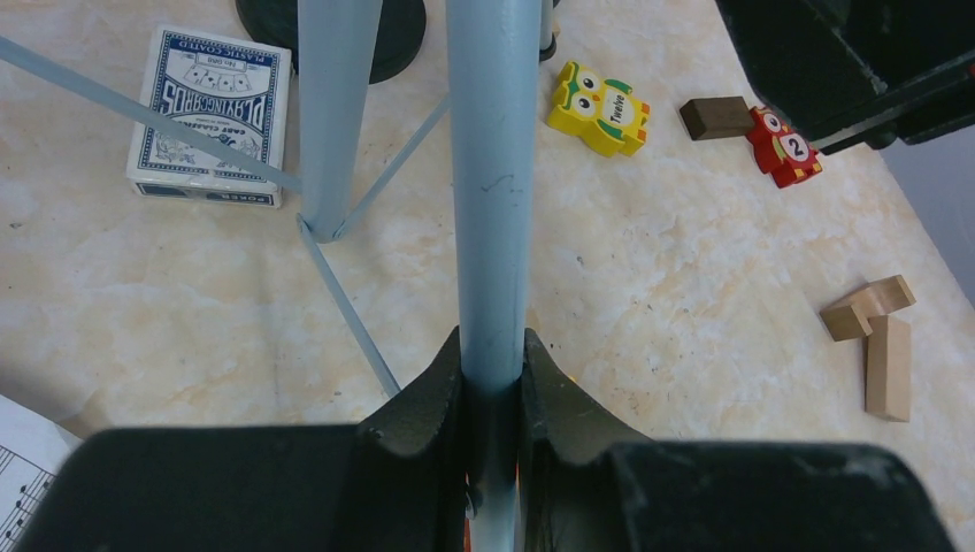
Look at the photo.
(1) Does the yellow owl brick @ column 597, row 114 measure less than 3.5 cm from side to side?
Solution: no
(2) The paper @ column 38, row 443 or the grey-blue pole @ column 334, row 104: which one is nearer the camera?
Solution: the grey-blue pole
